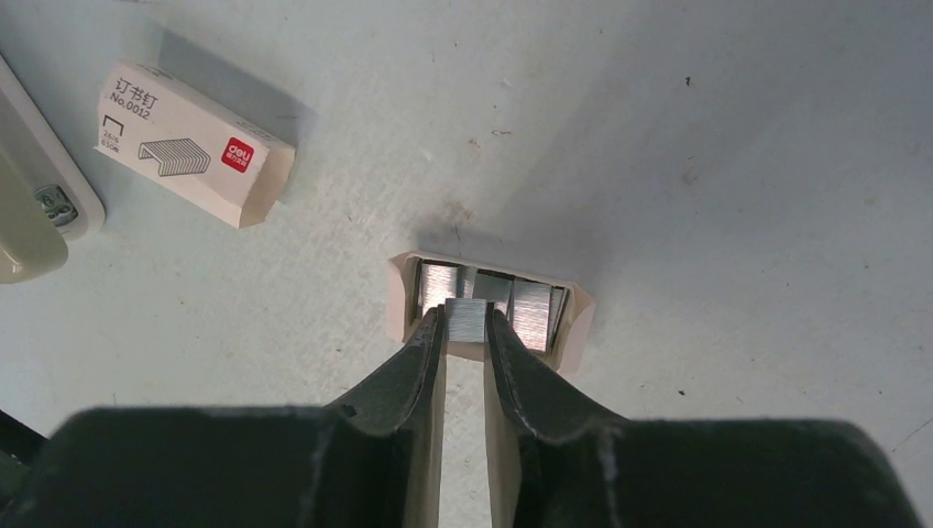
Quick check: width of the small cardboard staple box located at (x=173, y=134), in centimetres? approx. 3.1 cm
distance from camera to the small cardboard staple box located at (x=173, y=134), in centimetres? approx. 14.2 cm
